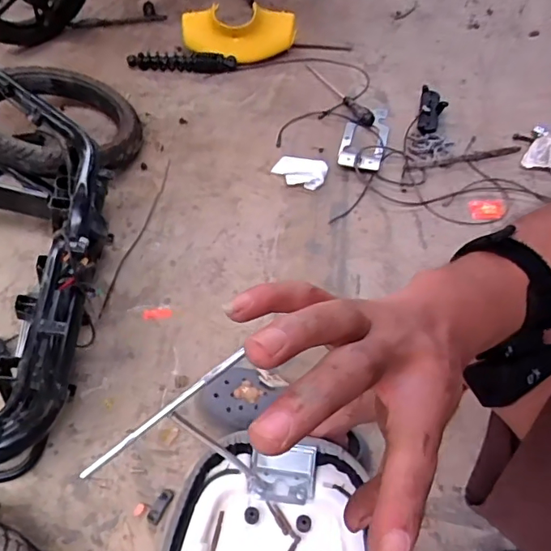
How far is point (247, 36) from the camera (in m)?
1.274
